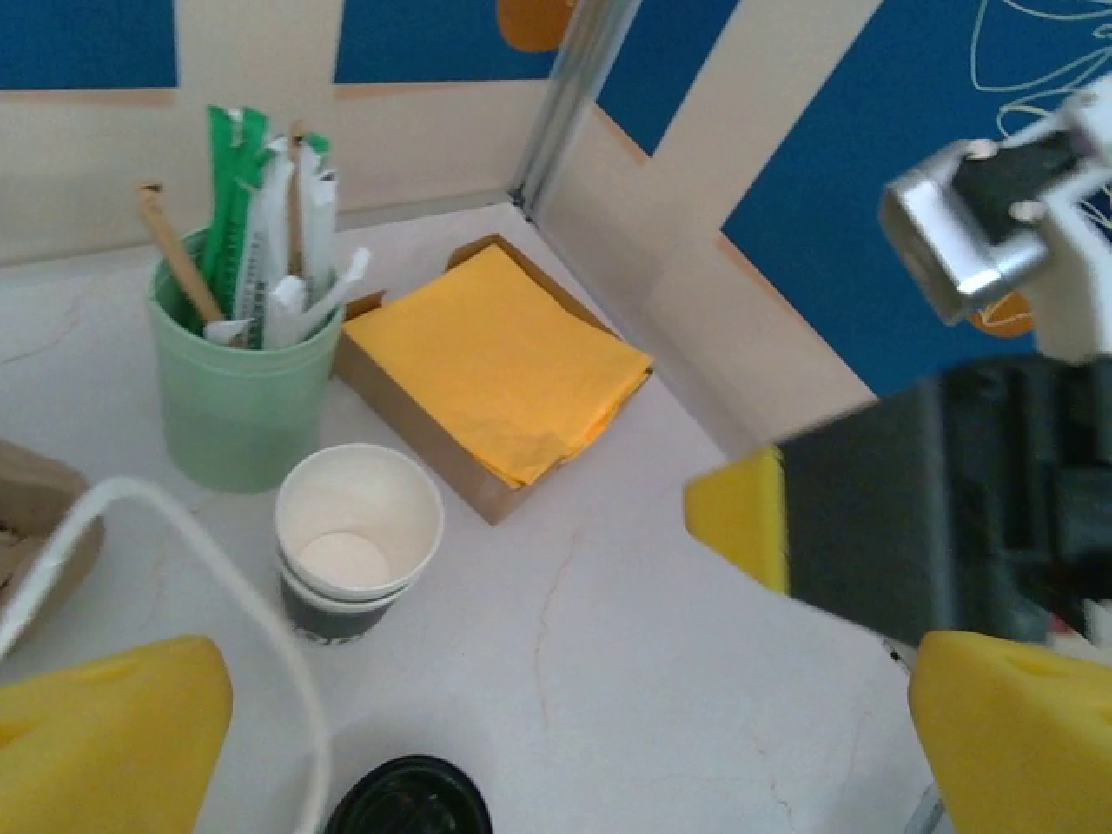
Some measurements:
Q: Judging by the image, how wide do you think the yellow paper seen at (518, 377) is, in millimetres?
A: Looks like 200 mm.
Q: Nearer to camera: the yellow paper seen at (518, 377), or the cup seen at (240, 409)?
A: That's the cup.
